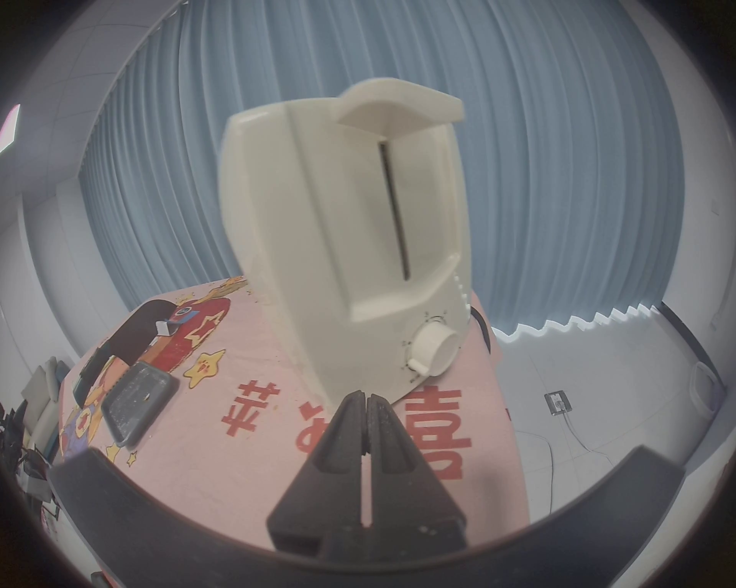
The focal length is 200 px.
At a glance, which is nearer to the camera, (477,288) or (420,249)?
(420,249)

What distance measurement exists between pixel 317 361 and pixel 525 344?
4.275 feet

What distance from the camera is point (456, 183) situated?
97 millimetres

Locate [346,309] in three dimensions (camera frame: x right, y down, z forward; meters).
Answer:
(-0.009, 0.006, 0.078)

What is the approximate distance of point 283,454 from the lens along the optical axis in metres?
0.100

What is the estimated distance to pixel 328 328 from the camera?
7.7cm

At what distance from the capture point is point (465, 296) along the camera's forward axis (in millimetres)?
127

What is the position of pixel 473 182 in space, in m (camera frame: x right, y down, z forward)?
(0.437, -0.466, 0.702)

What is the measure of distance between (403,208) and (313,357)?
7.5cm

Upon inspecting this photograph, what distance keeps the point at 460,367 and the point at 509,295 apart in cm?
104.4

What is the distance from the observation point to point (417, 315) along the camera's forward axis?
0.097m

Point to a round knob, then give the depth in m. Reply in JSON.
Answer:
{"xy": [430, 349], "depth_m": 0.096}

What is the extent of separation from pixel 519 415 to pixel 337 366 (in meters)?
1.012

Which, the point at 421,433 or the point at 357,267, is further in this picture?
the point at 421,433

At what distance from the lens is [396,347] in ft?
0.314

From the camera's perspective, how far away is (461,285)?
0.118 meters

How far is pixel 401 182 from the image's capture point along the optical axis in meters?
0.079

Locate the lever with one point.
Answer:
(398, 103)
